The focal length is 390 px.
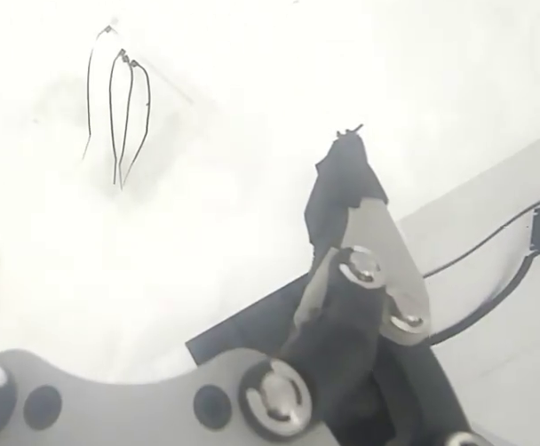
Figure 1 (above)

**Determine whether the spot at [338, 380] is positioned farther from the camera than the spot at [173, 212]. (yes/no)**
No.

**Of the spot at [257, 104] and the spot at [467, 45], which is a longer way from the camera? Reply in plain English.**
Of the spot at [257, 104] and the spot at [467, 45], the camera is farther from the spot at [467, 45].

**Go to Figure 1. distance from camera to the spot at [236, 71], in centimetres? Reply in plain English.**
Relative to the camera, the spot at [236, 71] sits at a depth of 28.7 centimetres.

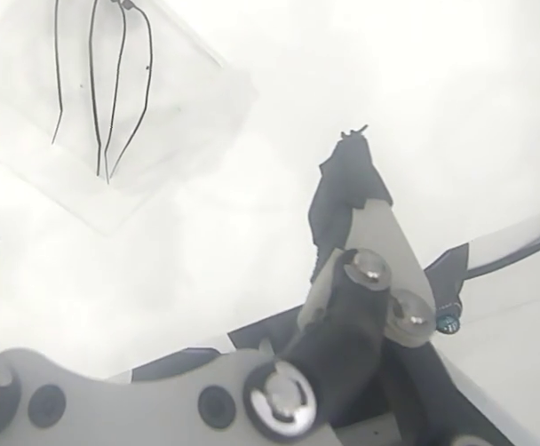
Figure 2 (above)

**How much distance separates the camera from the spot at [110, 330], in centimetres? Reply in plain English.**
The estimated depth of the spot at [110, 330] from the camera is 26.5 centimetres.

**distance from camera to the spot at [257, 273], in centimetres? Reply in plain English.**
The camera sees the spot at [257, 273] at a depth of 27.3 centimetres.

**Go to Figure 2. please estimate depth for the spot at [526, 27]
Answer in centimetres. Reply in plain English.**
The distance between the lens and the spot at [526, 27] is 22.9 centimetres.

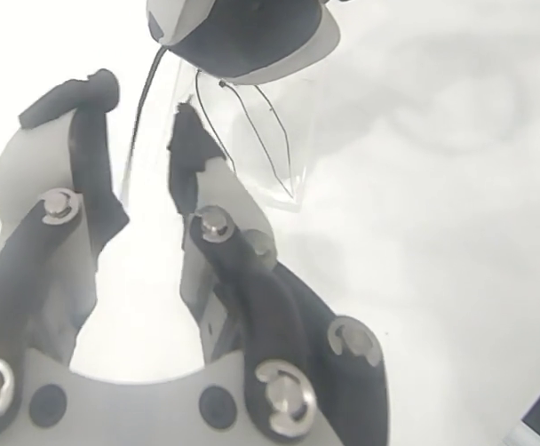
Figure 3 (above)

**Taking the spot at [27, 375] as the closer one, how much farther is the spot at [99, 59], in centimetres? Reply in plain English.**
Subtracting the depth of the spot at [27, 375] from that of the spot at [99, 59] gives 23.3 centimetres.

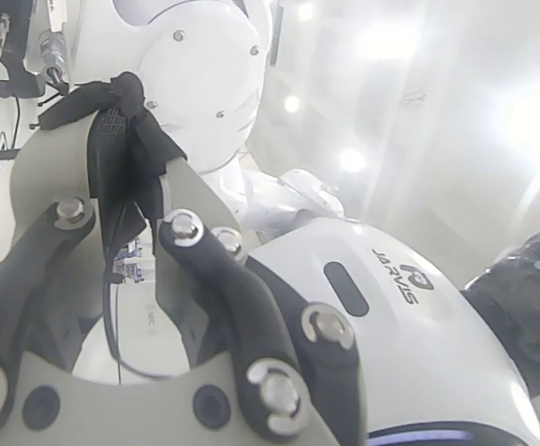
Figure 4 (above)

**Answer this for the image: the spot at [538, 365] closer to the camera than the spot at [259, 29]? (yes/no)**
No.

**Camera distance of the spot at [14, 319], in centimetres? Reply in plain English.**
The depth of the spot at [14, 319] is 6.6 centimetres.

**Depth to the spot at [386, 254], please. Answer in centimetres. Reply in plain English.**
The distance from the camera to the spot at [386, 254] is 56.7 centimetres.

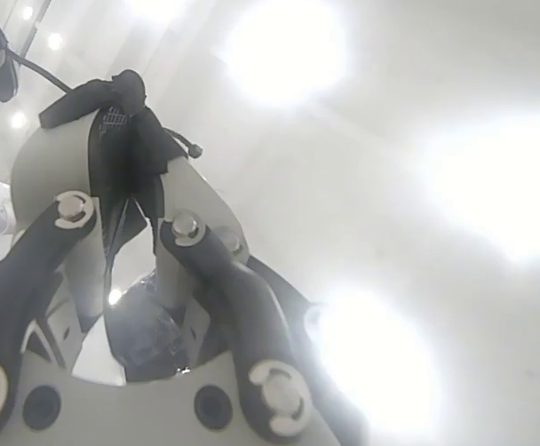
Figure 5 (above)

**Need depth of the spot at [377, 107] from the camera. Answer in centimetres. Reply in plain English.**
The spot at [377, 107] has a depth from the camera of 395.2 centimetres.

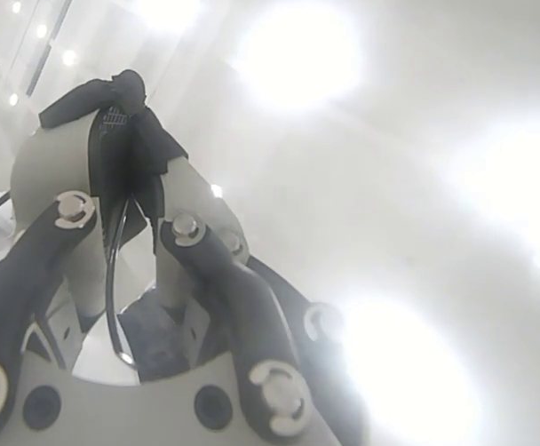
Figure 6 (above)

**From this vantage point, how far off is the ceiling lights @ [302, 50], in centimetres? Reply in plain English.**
Measured from the camera, the ceiling lights @ [302, 50] are 414.2 centimetres away.

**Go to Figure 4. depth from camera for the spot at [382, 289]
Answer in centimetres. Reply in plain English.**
The spot at [382, 289] has a depth from the camera of 52.6 centimetres.

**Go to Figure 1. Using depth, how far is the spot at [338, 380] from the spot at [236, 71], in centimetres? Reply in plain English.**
As the crow flies, the spot at [338, 380] to the spot at [236, 71] is 25.0 centimetres.

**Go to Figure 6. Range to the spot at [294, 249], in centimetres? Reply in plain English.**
The scene depth at the spot at [294, 249] is 430.3 centimetres.

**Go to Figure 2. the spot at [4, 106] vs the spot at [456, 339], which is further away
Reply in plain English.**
Out of the spot at [4, 106] and the spot at [456, 339], the one further from the camera is the spot at [456, 339].

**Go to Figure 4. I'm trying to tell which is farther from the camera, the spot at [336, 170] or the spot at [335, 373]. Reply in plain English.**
Of the spot at [336, 170] and the spot at [335, 373], the more remote from the camera is the spot at [336, 170].

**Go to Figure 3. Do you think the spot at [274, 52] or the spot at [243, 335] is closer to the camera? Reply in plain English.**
Looking at the spot at [274, 52] and the spot at [243, 335], the camera sits closer to the spot at [243, 335].

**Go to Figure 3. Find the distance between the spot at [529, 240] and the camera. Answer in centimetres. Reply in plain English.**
Relative to the camera, the spot at [529, 240] sits at a depth of 28.8 centimetres.

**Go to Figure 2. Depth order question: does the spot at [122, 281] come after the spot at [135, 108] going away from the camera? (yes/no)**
Yes.

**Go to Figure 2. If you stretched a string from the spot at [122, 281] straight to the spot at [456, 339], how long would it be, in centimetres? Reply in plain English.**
The distance of the spot at [122, 281] from the spot at [456, 339] is about 155.7 centimetres.

